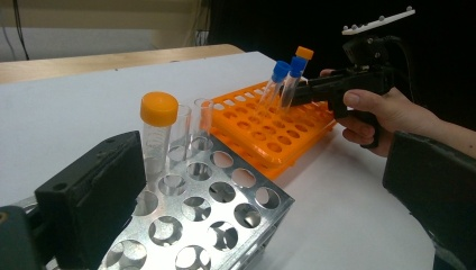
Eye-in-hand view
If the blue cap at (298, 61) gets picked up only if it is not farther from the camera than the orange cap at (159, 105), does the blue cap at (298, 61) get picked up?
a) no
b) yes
a)

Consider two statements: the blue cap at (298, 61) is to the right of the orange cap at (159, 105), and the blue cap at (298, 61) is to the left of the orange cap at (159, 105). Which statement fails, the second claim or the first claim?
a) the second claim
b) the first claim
a)

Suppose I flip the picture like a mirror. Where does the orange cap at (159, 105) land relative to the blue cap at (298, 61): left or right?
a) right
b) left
a)

